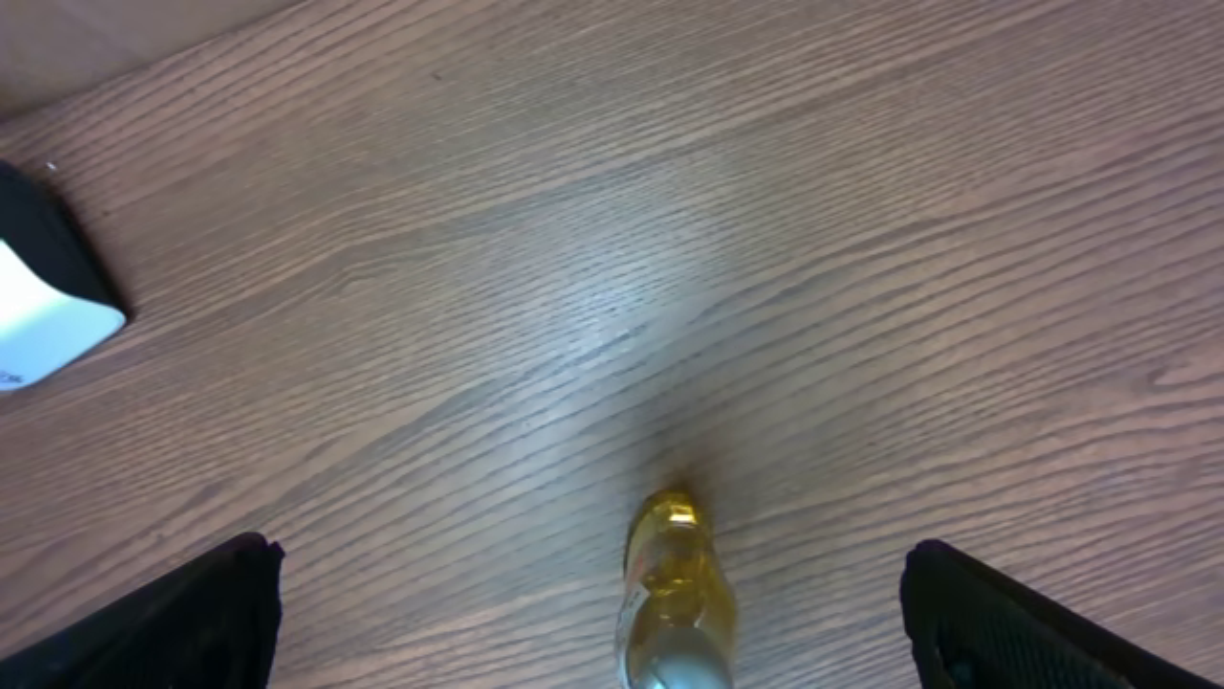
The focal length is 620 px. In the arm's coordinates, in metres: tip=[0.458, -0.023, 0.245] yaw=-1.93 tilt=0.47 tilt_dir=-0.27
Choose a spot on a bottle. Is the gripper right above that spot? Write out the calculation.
Bottle: at (677, 609)
Where the gripper would land: (628, 424)
Error right in the image ≈ 0.018 m
Error up in the image ≈ -0.048 m
Image right, in the arm's axes = (cos(yaw), sin(yaw)) = (cos(-1.93), sin(-1.93)) = (-0.352, -0.936)
Image up, in the arm's axes = (-sin(yaw), cos(yaw)) = (0.936, -0.352)
Move = error right · image right + error up · image up = 0.018 · (-0.352, -0.936) + (-0.048) · (0.936, -0.352) = (-0.051, 0.000) m
New position = tip + move = (0.458, -0.023) + (-0.051, 0.000) = (0.407, -0.023) m
Distance to move = √((-0.051)² + 0.000²) = 0.051 m
Lined up (within 0.02 m)? 0.051 ≥ 0.02, so no
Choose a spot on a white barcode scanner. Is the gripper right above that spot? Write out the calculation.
White barcode scanner: at (62, 314)
Where the gripper would land: (628, 424)
Error right in the image ≈ -0.304 m
Error up in the image ≈ 0.057 m
Image right, in the arm's axes = (cos(yaw), sin(yaw)) = (cos(-1.93), sin(-1.93)) = (-0.352, -0.936)
Image up, in the arm's axes = (-sin(yaw), cos(yaw)) = (0.936, -0.352)
Move = error right · image right + error up · image up = -0.304 · (-0.352, -0.936) + 0.057 · (0.936, -0.352) = (0.160, 0.264) m
New position = tip + move = (0.458, -0.023) + (0.160, 0.264) = (0.618, 0.241) m
Distance to move = √(0.160² + 0.264²) = 0.309 m
Lined up (within 0.02 m)? 0.309 ≥ 0.02, so no
